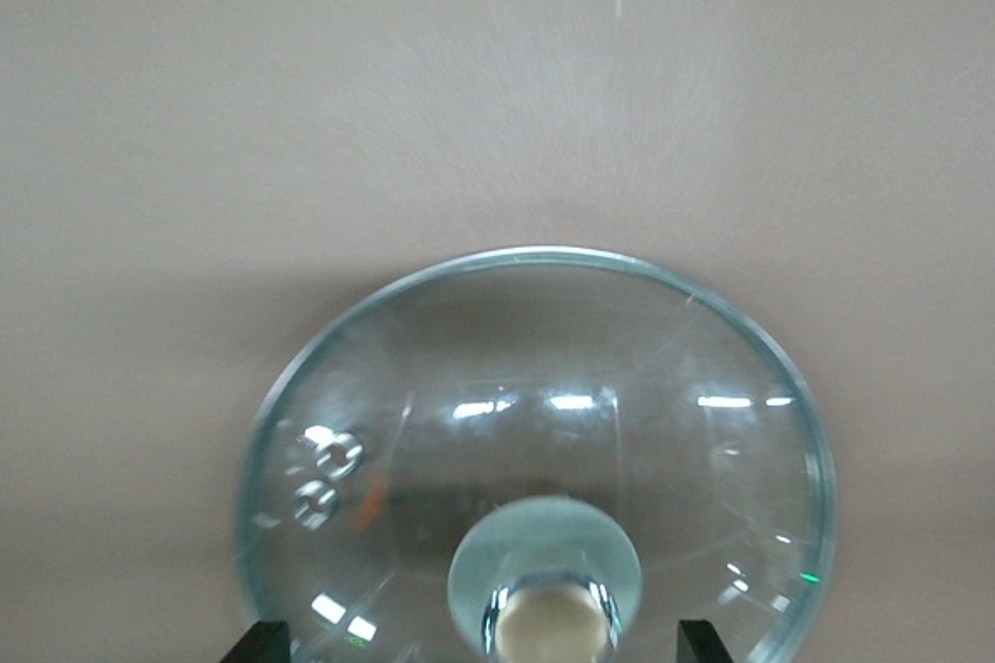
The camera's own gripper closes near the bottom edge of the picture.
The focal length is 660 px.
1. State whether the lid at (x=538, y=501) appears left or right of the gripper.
right
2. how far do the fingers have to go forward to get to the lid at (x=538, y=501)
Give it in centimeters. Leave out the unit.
9.2
